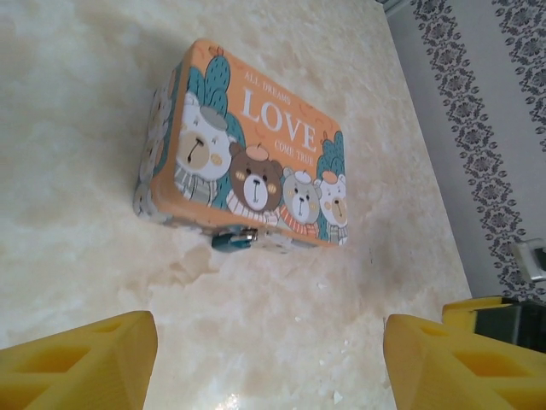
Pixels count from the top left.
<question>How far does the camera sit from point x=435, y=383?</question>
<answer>The depth is 6.8 cm.</answer>
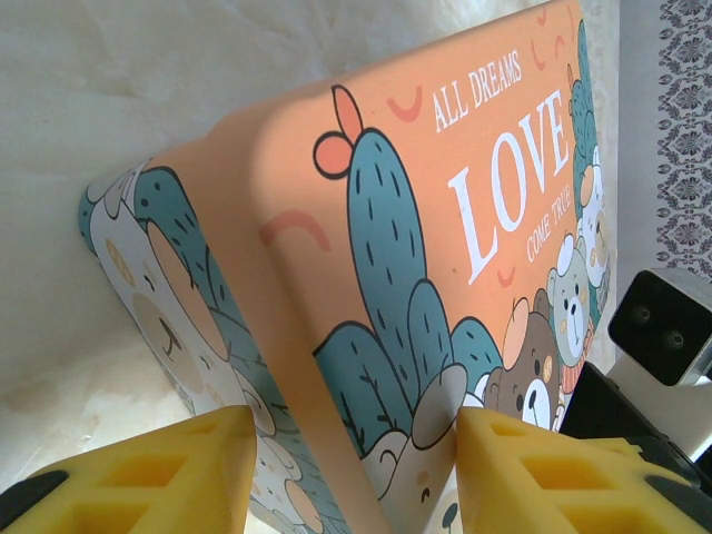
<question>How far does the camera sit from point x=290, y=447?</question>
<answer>The depth is 8.7 cm.</answer>
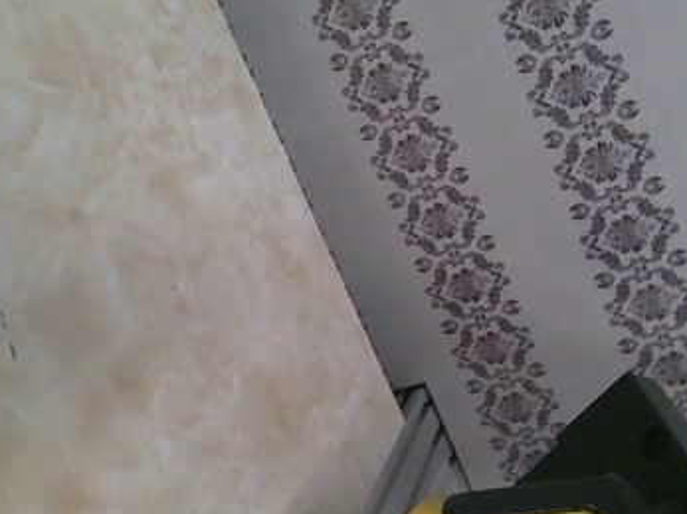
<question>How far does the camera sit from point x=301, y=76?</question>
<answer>The depth is 64.8 cm.</answer>
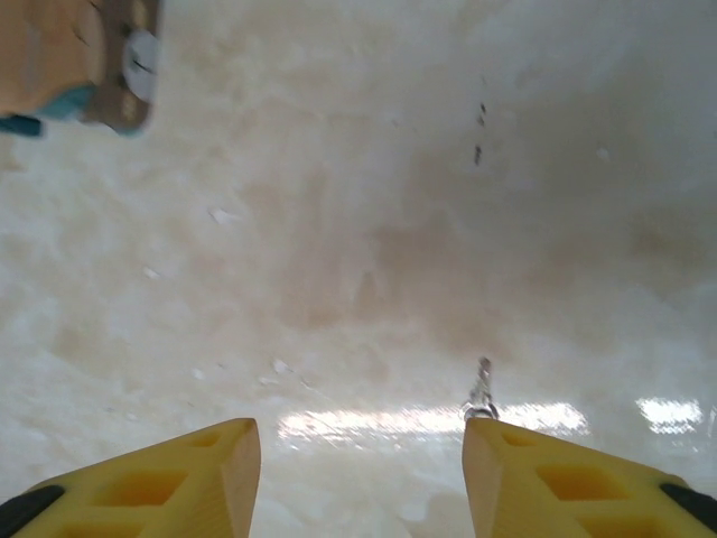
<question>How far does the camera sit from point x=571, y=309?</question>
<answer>The depth is 15.1 cm.</answer>
